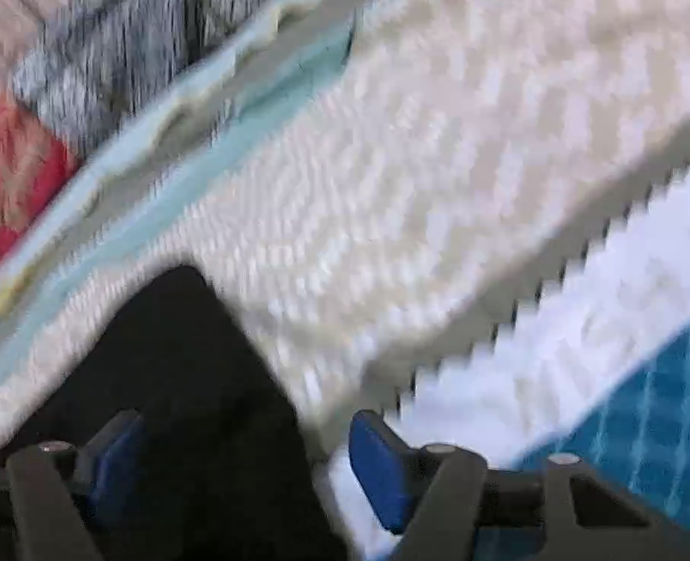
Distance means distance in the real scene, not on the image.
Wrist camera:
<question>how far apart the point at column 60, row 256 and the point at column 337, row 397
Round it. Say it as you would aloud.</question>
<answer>forty-five centimetres</answer>
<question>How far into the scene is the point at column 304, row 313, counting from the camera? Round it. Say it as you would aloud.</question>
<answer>twenty-three centimetres</answer>
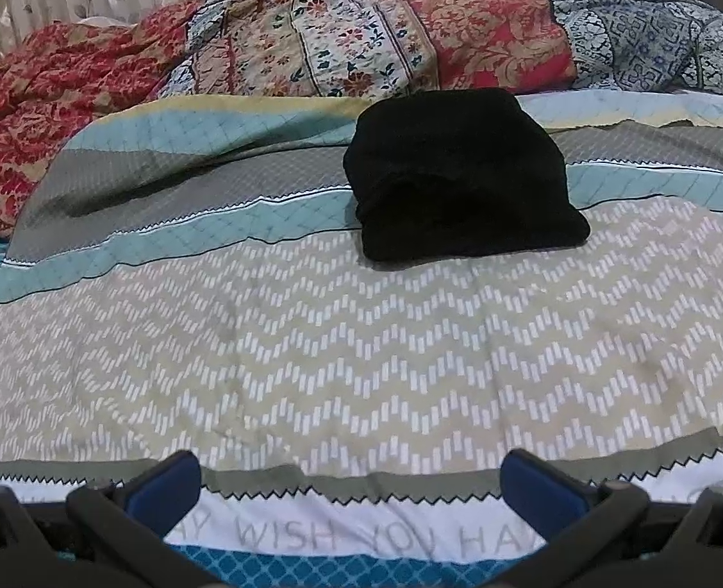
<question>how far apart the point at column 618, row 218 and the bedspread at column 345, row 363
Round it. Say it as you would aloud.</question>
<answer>twenty-nine centimetres</answer>
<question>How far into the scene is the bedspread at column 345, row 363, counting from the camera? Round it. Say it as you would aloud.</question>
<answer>thirty-five centimetres</answer>
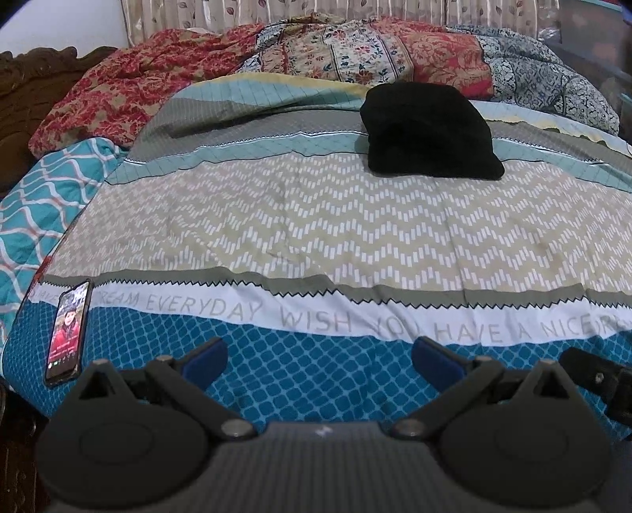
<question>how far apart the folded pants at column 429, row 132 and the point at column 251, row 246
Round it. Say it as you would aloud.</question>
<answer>twenty-eight centimetres</answer>
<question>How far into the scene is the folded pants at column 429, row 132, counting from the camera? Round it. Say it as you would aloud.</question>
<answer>thirty-six centimetres</answer>
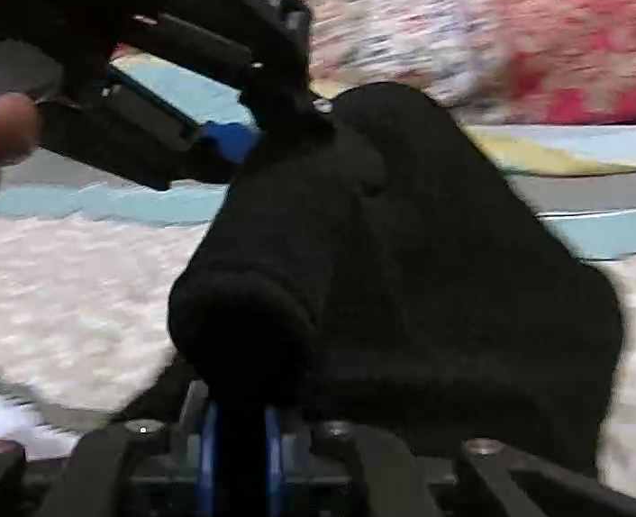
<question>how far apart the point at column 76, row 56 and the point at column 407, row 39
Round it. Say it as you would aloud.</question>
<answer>sixty-three centimetres</answer>
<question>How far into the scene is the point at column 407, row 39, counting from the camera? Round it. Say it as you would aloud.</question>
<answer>seventy-seven centimetres</answer>
